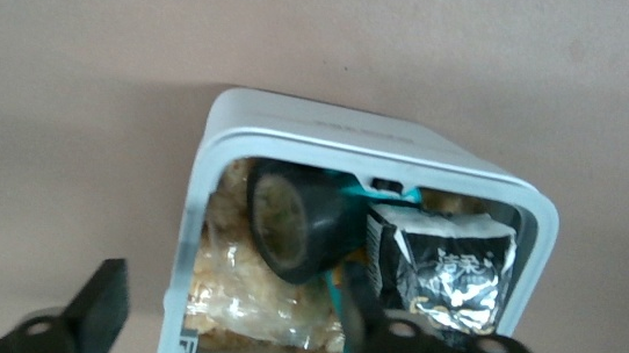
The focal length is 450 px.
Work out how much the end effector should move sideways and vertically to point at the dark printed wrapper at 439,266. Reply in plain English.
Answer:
Roughly 75 millimetres to the right and 11 millimetres up.
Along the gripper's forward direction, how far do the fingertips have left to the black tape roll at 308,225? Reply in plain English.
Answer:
7 millimetres or so.
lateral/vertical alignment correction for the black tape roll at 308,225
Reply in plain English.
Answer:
Correction is 28 millimetres to the right and 25 millimetres up.
